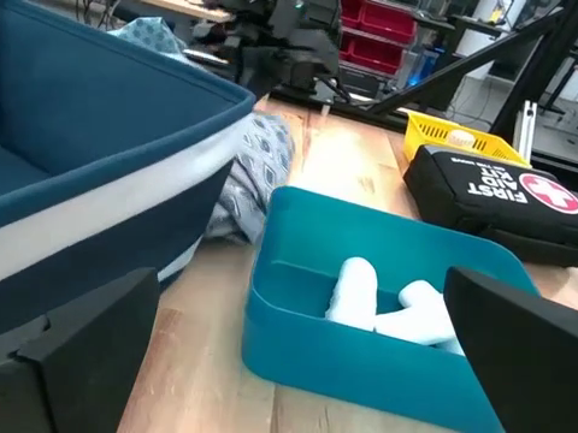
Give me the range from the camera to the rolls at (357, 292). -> Roughly 26.9 cm.
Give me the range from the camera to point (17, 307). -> Roughly 15.3 cm.
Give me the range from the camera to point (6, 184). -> Roughly 30.7 cm.
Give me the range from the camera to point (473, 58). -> Roughly 63.9 cm.
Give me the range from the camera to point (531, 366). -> Roughly 7.9 cm.
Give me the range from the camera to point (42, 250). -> Roughly 14.9 cm.
